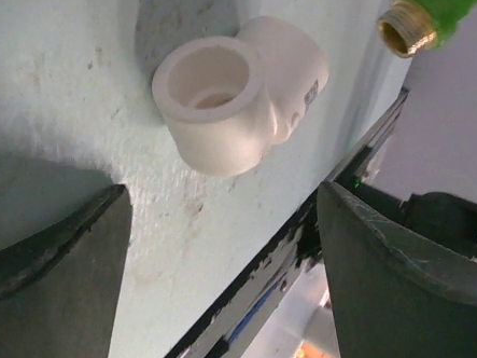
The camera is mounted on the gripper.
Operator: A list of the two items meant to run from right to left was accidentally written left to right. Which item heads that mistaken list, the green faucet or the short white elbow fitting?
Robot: the short white elbow fitting
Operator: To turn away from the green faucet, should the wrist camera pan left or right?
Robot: left
